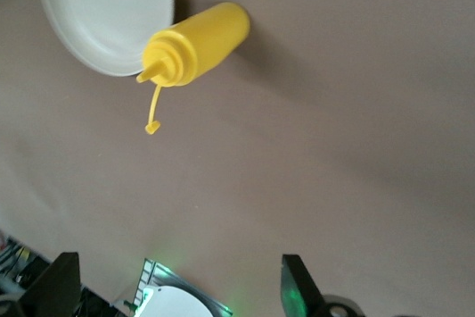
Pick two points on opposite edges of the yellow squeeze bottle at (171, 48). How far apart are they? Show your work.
Actual span ≈ 4.7 cm
Edge pixels: (156, 33), (200, 75)
Span in pixels = √((200 - 156)² + (75 - 33)²) = 61 px
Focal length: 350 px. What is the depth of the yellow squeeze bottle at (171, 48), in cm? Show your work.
Depth = focal length × actual span / span in pixels = 350 × 4.7 / 61 = 27.0 cm
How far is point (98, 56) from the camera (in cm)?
48.7
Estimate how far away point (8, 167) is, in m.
0.808
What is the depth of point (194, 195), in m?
0.537
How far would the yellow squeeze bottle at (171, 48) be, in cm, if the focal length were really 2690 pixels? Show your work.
Depth = focal length × actual span / span in pixels = 2690 × 4.7 / 61 = 207.3 cm
